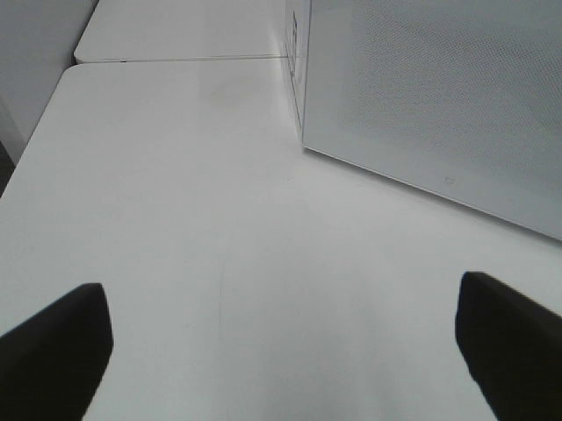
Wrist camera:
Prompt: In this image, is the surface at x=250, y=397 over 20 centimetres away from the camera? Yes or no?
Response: Yes.

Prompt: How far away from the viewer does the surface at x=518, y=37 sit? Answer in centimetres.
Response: Roughly 32.4 centimetres from the viewpoint.

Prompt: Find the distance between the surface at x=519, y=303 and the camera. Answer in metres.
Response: Estimated at 0.099 metres.

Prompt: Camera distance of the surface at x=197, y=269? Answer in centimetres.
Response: 43.5 centimetres from the camera.

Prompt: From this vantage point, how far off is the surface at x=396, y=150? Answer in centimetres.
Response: About 45.1 centimetres from the camera.

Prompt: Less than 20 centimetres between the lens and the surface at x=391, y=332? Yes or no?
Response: No.

